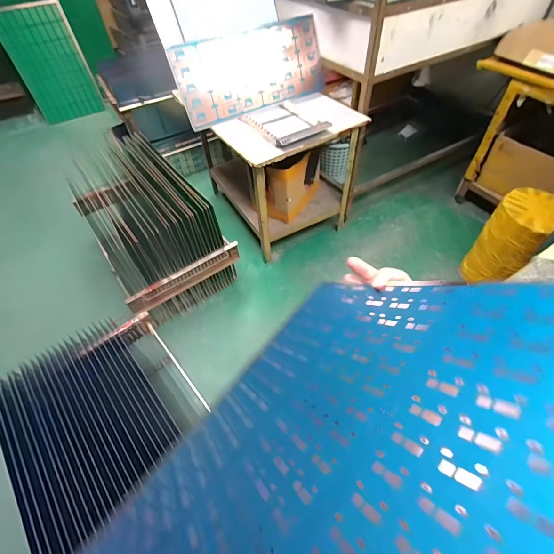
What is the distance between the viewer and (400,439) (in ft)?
0.574

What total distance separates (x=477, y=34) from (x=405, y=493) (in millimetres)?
1511

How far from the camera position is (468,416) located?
15.9 cm

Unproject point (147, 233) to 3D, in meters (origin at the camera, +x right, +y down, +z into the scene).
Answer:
(-0.373, -0.125, 0.923)

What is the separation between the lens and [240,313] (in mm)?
1249

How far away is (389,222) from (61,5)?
2.335 metres

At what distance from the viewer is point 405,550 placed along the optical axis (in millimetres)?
135

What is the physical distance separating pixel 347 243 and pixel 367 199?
0.331 meters

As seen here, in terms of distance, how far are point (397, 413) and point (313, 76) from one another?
1.216 m

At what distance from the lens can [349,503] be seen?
0.168m

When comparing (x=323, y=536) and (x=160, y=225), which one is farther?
(x=160, y=225)

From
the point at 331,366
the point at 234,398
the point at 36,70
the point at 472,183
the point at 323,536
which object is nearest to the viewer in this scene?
the point at 323,536

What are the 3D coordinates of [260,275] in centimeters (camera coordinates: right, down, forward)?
(-6.9, -0.7, 130.5)

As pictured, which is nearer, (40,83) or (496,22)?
(496,22)

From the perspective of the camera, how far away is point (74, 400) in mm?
702

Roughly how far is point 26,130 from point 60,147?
37.3cm

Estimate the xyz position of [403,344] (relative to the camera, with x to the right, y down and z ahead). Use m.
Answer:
(0.092, 0.049, 0.230)

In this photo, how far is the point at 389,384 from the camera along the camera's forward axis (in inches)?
8.26

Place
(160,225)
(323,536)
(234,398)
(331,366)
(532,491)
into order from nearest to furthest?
(532,491) → (323,536) → (331,366) → (234,398) → (160,225)

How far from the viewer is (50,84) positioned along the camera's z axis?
2018 mm

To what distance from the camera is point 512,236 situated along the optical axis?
3.223 feet

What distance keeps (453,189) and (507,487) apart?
166.3 cm
